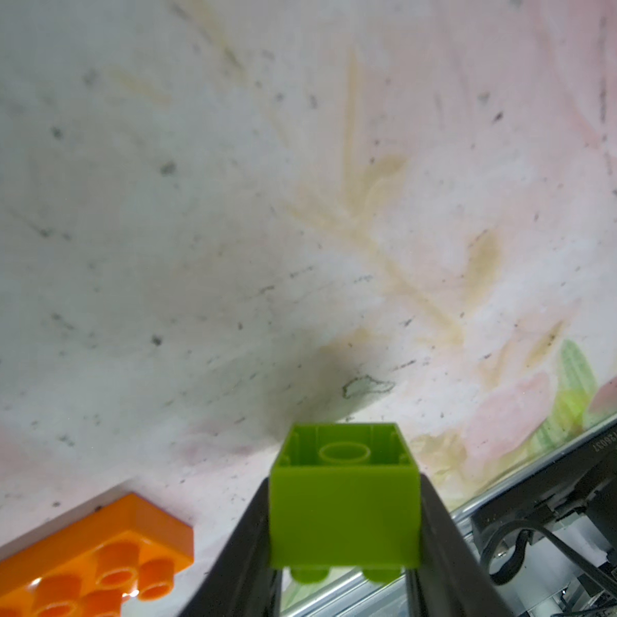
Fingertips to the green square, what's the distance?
26 mm
